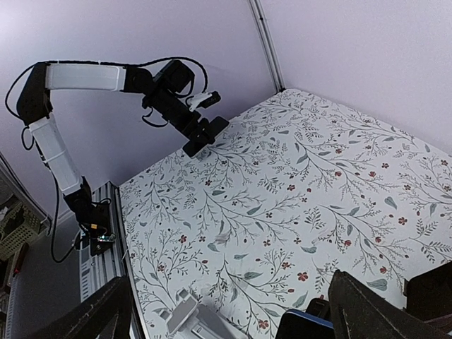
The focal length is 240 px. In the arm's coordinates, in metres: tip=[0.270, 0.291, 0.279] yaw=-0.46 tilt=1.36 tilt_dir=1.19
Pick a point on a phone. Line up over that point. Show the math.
Phone: at (297, 324)
Going straight down, the gripper lands: below the picture
Error right in the picture: about 0.018 m
Error up in the picture: about 0.016 m
Picture right, in the arm's axes = (cos(yaw), sin(yaw)) = (cos(-0.46), sin(-0.46)) = (0.896, -0.444)
Picture up, in the arm's axes = (-sin(yaw), cos(yaw)) = (0.444, 0.896)
Move = error right * picture right + error up * picture up = 0.018 * (0.896, -0.444) + 0.016 * (0.444, 0.896) = (0.023, 0.006) m
Target = tip + move = (0.270, 0.291) + (0.023, 0.006) = (0.293, 0.297) m
Length of the move = sqrt(0.023^2 + 0.006^2) = 0.024 m
Lined up before moving (within 0.02 m)? 0.024 >= 0.02, so no
